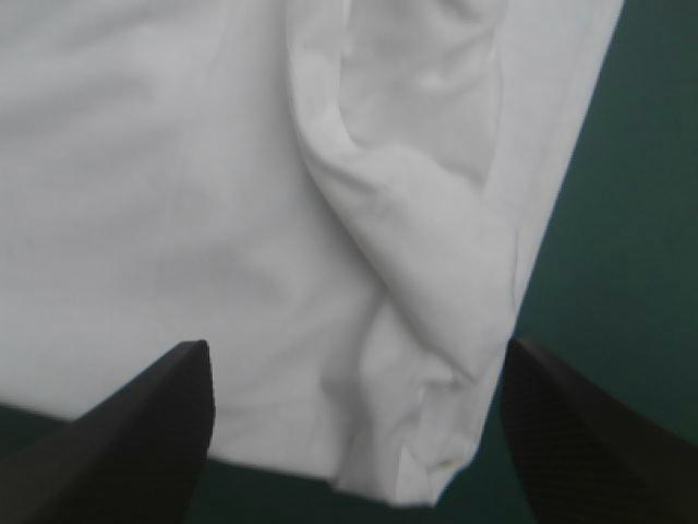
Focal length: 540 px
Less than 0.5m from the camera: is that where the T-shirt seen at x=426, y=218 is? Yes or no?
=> Yes.
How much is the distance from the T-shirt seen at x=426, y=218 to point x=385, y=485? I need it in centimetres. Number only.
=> 12.1
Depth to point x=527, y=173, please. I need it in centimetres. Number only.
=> 22.2
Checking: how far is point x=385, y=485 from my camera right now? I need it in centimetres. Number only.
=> 24.2
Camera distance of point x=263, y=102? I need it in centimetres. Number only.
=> 21.9
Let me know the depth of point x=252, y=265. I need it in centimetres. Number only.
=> 22.8
